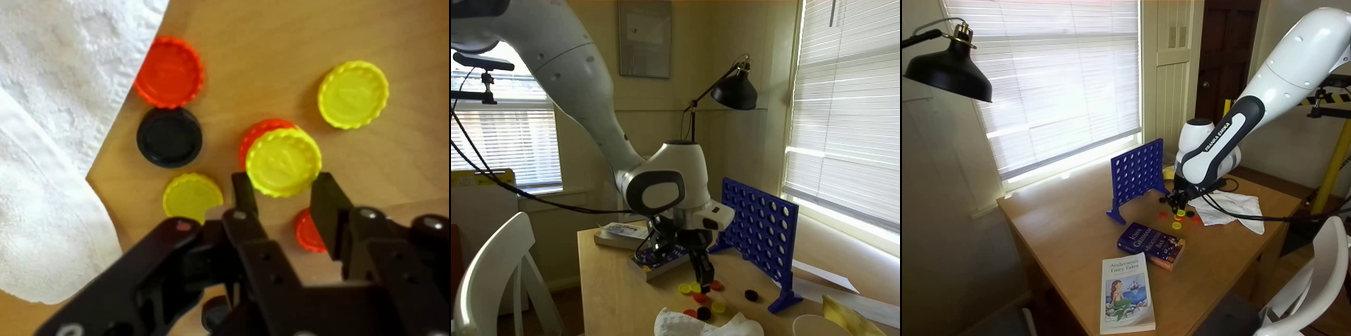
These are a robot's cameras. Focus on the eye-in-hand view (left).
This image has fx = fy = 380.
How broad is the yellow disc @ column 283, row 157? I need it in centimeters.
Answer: 3.2 centimetres.
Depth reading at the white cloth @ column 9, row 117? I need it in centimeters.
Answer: 16.8 centimetres.
